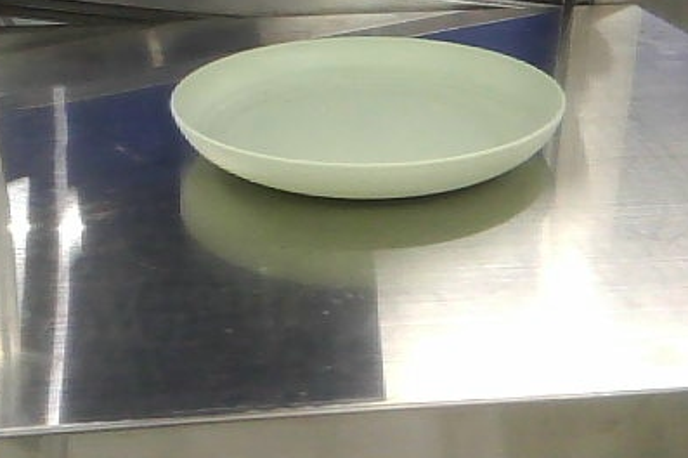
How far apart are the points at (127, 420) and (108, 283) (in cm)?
9.0
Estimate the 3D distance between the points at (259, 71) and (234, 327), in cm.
27.4
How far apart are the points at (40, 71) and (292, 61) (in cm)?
32.7
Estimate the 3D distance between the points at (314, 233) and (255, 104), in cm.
15.5
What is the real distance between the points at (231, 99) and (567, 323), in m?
0.285
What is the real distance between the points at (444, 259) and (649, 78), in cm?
59.4
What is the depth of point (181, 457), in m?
0.287
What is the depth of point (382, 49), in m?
0.591
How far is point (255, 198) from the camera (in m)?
0.441
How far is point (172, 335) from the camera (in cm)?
32.6
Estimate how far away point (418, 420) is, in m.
0.290
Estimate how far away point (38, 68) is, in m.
0.794
